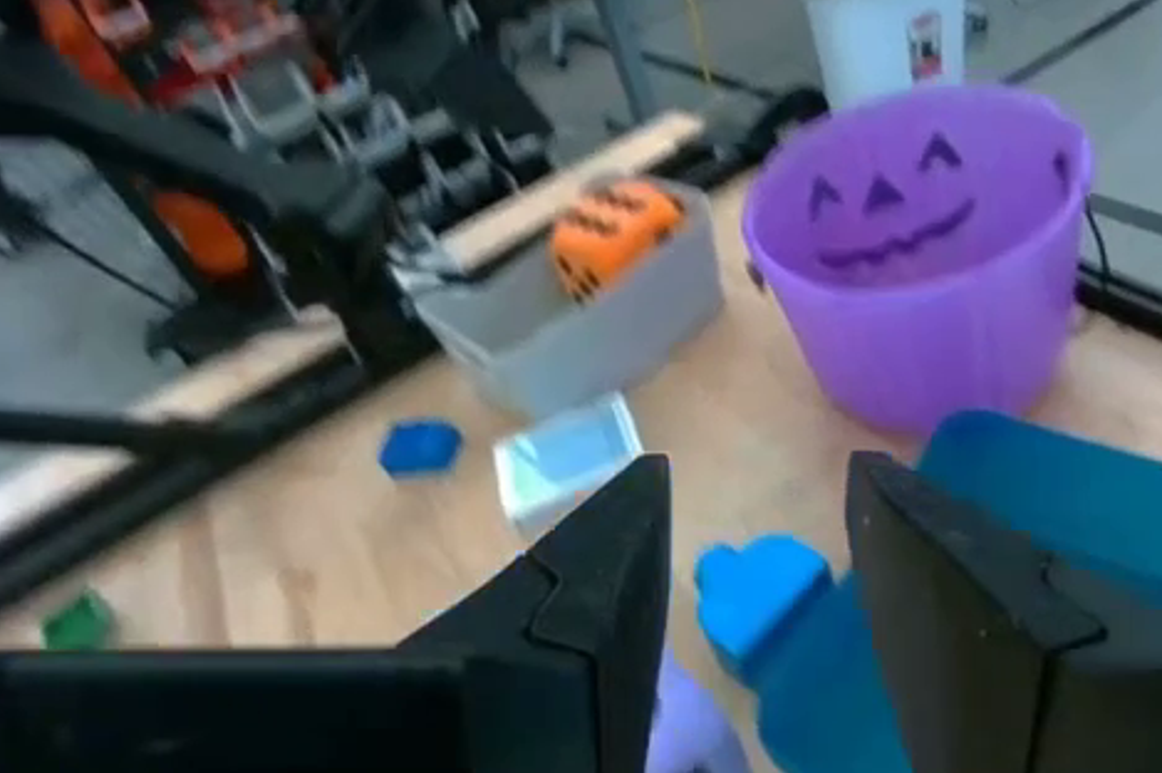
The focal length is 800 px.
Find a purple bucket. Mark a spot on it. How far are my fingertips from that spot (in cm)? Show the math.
Where the fingertips would meet: pixel (755, 482), depth ≈ 10.9 cm
Purple bucket: pixel (917, 196), depth ≈ 50.8 cm
Forward = object depth - fingertip depth = 50.8 - 10.9 = 39.9 cm
Right of the fingertips ≈ 14.2 cm
Down from the fingertips ≈ -11.4 cm
Total distance = sqrt(forward^2 + right^2 + down^2) = sqrt(39.9^2 + 14.2^2 + (-11.4)^2) = 43.9 cm
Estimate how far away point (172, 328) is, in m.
2.502
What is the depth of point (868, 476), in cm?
9.5
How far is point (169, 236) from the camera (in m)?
2.370
